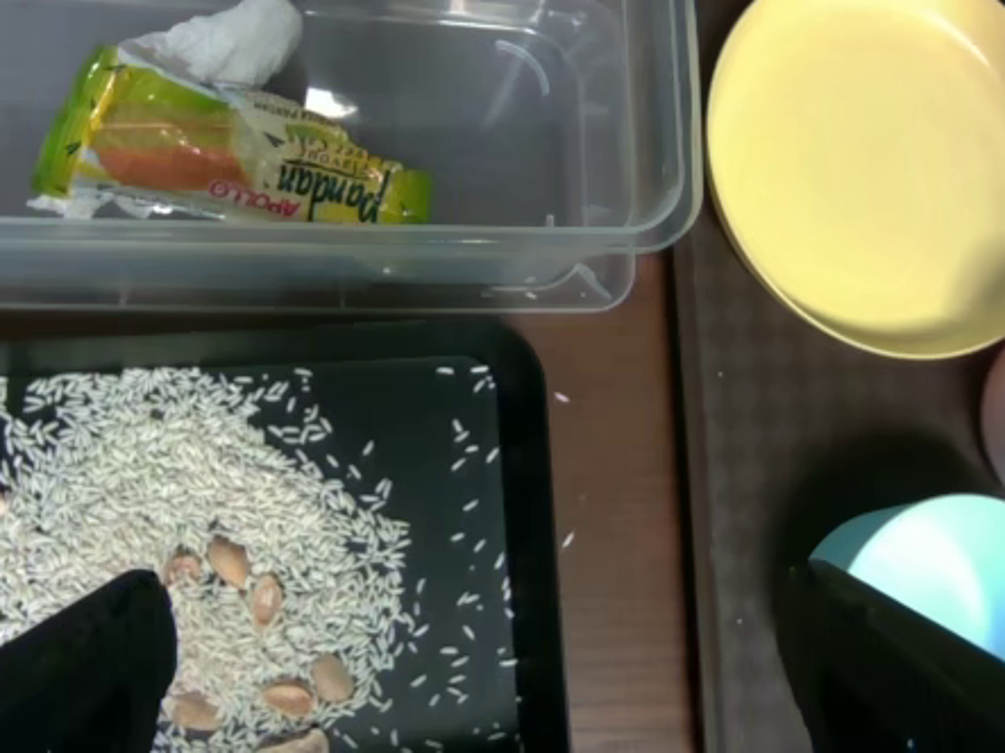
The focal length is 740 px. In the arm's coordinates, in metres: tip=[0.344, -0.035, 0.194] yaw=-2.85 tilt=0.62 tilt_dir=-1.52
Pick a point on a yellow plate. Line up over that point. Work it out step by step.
Yellow plate: at (899, 171)
Going straight down, the gripper lands at: (380, 504)
Error right in the image ≈ 0.237 m
Error up in the image ≈ 0.152 m
Image right, in the arm's axes = (cos(yaw), sin(yaw)) = (cos(-2.85), sin(-2.85)) = (-0.958, -0.287)
Image up, in the arm's axes = (-sin(yaw), cos(yaw)) = (0.287, -0.958)
Move = error right × image right + error up × image up = 0.237 × (-0.958, -0.287) + 0.152 × (0.287, -0.958) = (-0.183, -0.214) m
New position = tip + move = (0.344, -0.035) + (-0.183, -0.214) = (0.161, -0.249) m
Length of the move = √((-0.183)² + (-0.214)²) = 0.282 m
Lined up before the move (within 0.02 m)? 0.282 ≥ 0.02, so no
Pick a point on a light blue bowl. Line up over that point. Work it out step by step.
Light blue bowl: at (958, 556)
Going straight down, the gripper lands at: (380, 504)
Error right in the image ≈ 0.243 m
Error up in the image ≈ -0.021 m
Image right, in the arm's axes = (cos(yaw), sin(yaw)) = (cos(-2.85), sin(-2.85)) = (-0.958, -0.287)
Image up, in the arm's axes = (-sin(yaw), cos(yaw)) = (0.287, -0.958)
Move = error right × image right + error up × image up = 0.243 × (-0.958, -0.287) + (-0.021) × (0.287, -0.958) = (-0.239, -0.050) m
New position = tip + move = (0.344, -0.035) + (-0.239, -0.050) = (0.105, -0.085) m
Length of the move = √((-0.239)² + (-0.050)²) = 0.244 m
Lined up before the move (within 0.02 m)? 0.244 ≥ 0.02, so no
